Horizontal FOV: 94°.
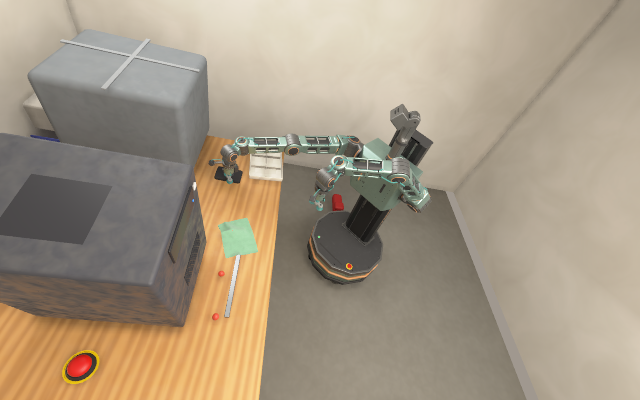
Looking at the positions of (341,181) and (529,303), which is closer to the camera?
(529,303)

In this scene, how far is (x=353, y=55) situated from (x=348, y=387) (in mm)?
2257

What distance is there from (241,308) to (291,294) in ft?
2.894

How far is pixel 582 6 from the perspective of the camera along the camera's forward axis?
77.85 inches

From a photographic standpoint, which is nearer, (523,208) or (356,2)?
(356,2)

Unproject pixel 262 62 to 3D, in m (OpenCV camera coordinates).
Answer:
(-0.431, -1.032, 2.235)

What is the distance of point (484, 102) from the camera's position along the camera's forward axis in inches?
98.72

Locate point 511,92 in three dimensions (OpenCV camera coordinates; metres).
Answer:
(1.570, -0.881, 2.441)

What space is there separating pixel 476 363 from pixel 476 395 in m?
0.211

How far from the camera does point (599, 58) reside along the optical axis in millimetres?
2022

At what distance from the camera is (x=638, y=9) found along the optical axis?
183.9 cm

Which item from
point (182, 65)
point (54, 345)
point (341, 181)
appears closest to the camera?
point (54, 345)

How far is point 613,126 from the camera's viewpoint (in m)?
1.876

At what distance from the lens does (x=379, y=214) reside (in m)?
2.002

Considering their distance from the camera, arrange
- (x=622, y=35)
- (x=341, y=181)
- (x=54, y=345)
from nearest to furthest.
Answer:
(x=54, y=345) < (x=622, y=35) < (x=341, y=181)

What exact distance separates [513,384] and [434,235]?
1.250 metres

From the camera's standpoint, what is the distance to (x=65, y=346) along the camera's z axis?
3.463 ft

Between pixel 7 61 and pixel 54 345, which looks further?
pixel 7 61

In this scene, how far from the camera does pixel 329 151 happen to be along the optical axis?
1.667m

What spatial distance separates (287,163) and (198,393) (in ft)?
7.253

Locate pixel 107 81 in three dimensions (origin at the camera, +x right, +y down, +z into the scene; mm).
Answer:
(-895, -499, 1255)

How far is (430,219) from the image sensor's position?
9.782ft

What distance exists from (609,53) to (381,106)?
1507 millimetres
